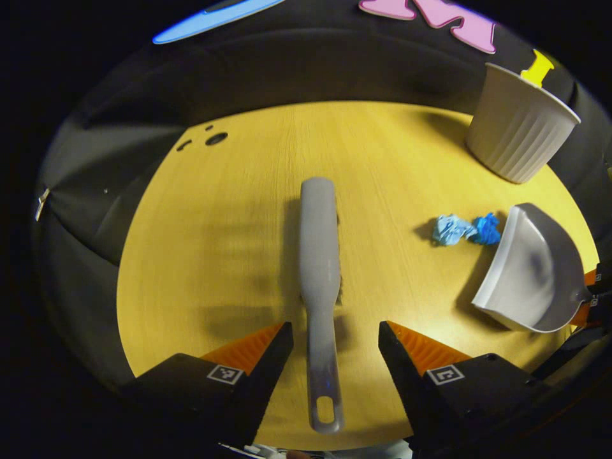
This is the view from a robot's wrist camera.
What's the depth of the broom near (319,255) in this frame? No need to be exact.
15 centimetres.
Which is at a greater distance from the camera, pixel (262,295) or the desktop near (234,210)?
The desktop near (234,210).
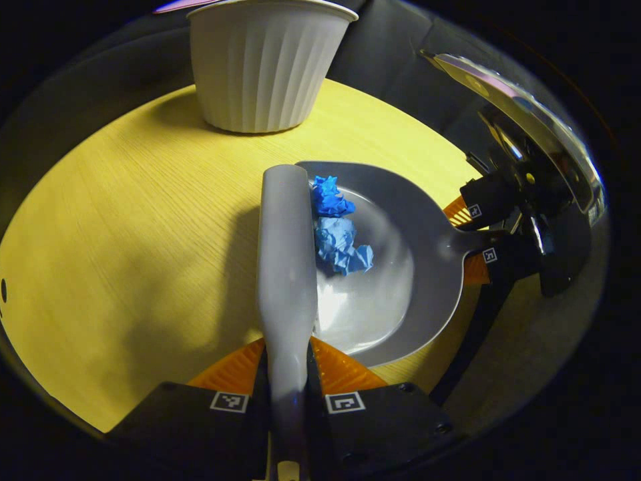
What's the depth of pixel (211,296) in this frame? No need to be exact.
17 centimetres.
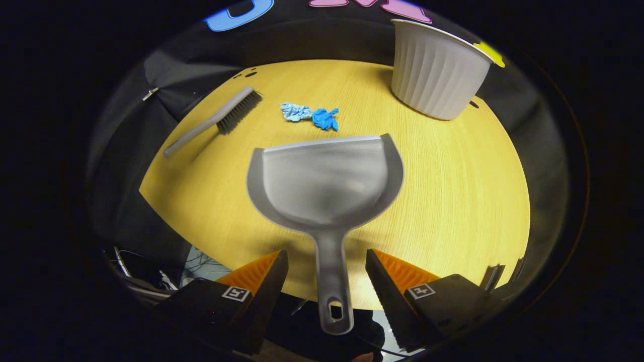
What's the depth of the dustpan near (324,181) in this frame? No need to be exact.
22 centimetres.
